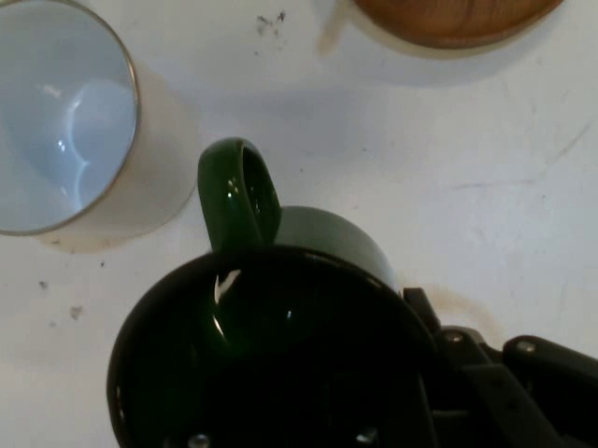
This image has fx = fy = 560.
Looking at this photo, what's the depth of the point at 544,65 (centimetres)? Roughly 31.2 centimetres.
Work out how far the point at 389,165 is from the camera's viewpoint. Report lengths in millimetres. Estimated at 322 millimetres.
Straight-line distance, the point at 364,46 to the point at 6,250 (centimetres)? About 25.5 centimetres.
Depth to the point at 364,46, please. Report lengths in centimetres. Estimated at 33.1 centimetres.
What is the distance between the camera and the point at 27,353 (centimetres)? It's about 35.1 centimetres away.
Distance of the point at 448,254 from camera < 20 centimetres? no
